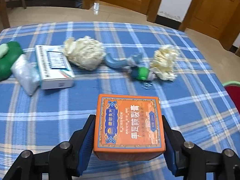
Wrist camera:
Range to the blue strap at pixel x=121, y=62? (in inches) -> About 8.8 in.
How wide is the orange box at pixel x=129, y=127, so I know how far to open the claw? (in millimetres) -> I'd estimate 46 mm.
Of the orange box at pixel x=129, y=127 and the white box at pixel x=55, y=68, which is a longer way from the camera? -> The white box is further.
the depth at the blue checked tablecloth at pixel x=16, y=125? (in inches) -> Approximately 5.5 in.
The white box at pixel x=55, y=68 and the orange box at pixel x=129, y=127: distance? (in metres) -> About 0.151 m, straight-line.
